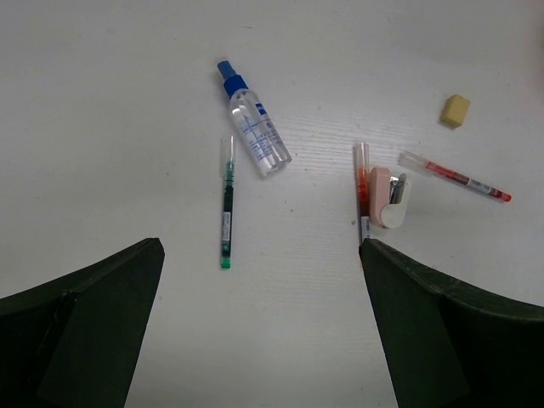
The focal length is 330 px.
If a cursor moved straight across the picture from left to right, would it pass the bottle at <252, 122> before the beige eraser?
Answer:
yes
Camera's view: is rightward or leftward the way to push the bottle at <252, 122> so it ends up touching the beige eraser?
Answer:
rightward
